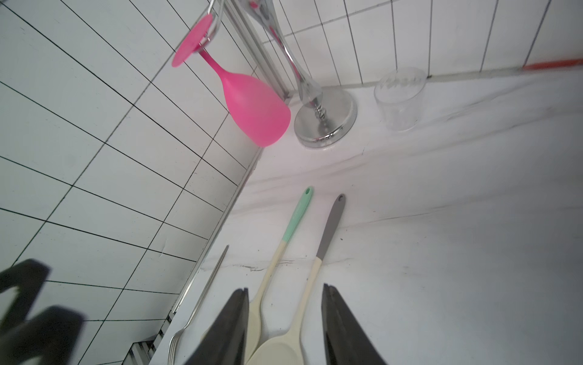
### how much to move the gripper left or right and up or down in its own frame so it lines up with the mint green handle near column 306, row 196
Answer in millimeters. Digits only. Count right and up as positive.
44, -120

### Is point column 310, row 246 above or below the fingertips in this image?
above

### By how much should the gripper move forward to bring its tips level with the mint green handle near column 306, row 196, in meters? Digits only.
0.294

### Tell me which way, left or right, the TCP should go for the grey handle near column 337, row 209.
right

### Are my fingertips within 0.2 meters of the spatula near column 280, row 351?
no

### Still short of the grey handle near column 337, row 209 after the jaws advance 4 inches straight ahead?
yes

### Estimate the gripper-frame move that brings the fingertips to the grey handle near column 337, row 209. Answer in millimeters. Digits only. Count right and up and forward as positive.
95, -117, 247

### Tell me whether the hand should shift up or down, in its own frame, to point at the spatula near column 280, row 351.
down

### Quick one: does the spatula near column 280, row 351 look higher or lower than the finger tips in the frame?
lower

